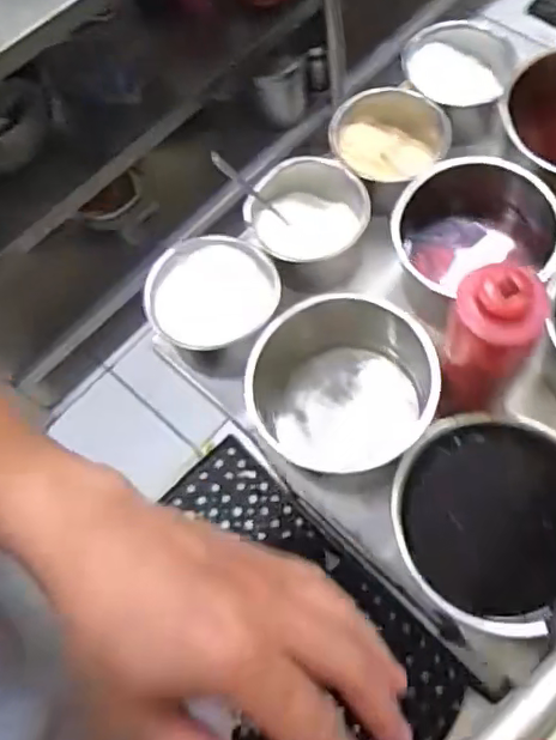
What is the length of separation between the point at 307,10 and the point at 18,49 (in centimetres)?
58.6

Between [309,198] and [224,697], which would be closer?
[224,697]

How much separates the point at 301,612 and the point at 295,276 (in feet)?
1.50

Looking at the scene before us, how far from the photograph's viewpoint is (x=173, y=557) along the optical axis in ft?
0.97

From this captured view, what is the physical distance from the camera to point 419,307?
0.64m

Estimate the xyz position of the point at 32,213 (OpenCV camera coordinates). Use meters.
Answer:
(-0.376, -0.248, 1.059)

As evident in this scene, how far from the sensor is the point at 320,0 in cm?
117.4

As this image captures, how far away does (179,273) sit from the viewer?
2.071ft

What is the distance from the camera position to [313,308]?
0.57 m

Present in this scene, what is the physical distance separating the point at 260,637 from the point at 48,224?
95.7 cm

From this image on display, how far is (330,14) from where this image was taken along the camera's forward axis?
119.9cm

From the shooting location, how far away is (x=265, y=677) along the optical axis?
0.28 metres

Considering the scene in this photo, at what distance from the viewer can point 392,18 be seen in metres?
1.58

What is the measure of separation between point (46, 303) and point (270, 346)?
2.712ft

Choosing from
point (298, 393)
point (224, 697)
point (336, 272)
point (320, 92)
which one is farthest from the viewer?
point (320, 92)

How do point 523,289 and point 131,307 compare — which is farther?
point 131,307

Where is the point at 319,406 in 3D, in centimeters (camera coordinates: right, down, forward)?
(4.0, 3.1, 62.8)

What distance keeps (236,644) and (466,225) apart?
45.3cm

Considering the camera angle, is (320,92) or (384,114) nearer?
(384,114)

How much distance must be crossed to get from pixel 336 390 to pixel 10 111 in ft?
2.26

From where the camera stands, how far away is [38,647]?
39.2 cm

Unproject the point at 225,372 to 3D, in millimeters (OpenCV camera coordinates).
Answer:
(-47, -1, 649)

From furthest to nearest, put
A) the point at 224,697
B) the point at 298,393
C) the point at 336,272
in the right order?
the point at 336,272 → the point at 298,393 → the point at 224,697
